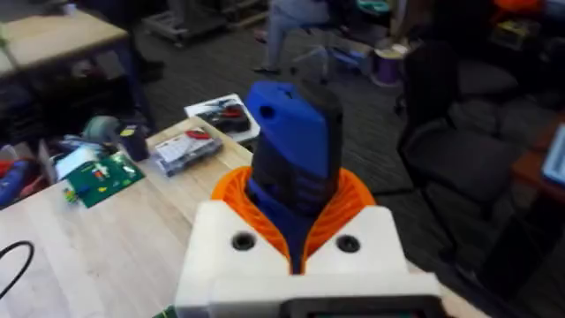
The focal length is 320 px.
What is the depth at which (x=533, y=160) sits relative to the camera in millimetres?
1086

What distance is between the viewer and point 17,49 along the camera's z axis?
1.959m

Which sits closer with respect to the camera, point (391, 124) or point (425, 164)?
point (425, 164)

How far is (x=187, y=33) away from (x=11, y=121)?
2.145 m

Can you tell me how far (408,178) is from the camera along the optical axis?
6.628ft

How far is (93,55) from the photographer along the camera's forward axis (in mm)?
2027

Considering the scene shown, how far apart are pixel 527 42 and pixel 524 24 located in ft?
0.457

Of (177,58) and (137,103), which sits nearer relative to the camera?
(137,103)

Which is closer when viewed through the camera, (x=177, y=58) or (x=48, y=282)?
(x=48, y=282)

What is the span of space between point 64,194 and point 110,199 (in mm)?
120

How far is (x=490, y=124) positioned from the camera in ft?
8.003

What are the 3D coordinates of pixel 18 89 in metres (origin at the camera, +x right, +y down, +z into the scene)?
(-2.264, -0.545, 2.720)

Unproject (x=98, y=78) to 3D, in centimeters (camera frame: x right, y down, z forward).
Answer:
(-138.3, -56.0, 237.3)

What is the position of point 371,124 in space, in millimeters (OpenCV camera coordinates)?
(651, -231, 2482)

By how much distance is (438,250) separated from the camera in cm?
165.9

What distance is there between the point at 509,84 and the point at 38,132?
3201 mm

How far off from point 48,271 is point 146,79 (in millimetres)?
2940

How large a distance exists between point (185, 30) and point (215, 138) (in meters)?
3.460

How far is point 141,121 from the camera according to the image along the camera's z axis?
2318 millimetres

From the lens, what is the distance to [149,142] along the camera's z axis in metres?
1.004

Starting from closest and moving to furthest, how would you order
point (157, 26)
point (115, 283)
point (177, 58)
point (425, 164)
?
point (115, 283) → point (425, 164) → point (177, 58) → point (157, 26)

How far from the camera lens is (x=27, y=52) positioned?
192.2cm

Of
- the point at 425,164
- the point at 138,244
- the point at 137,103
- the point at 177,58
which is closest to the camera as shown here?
the point at 138,244
